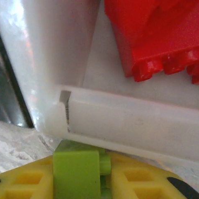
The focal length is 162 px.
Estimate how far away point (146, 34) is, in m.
0.062
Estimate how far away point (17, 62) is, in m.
0.043
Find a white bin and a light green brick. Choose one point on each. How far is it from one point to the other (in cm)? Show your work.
White bin: at (135, 124), depth ≈ 5.3 cm
Light green brick: at (75, 166), depth ≈ 6.8 cm
Offset across the image ≈ 2.8 cm
Depth offset = 6.8 − 5.3 = 1.5 cm
Total distance = √(offset across the image² + depth offset²) = √(2.8² + 1.5²) = 3.2 cm
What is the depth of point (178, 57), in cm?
6.6
